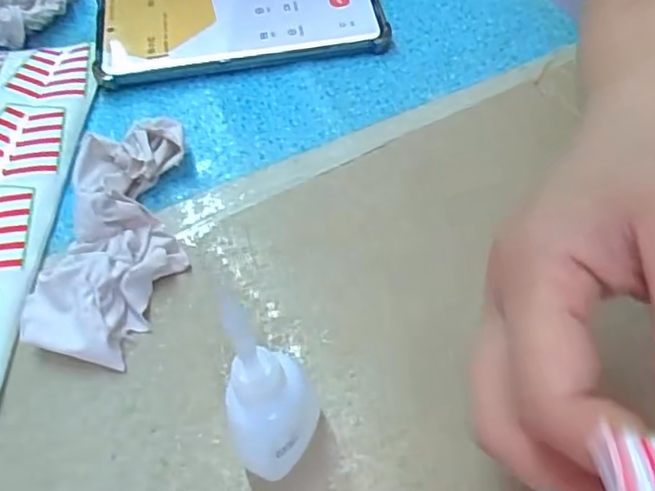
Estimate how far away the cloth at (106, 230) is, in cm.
27.9
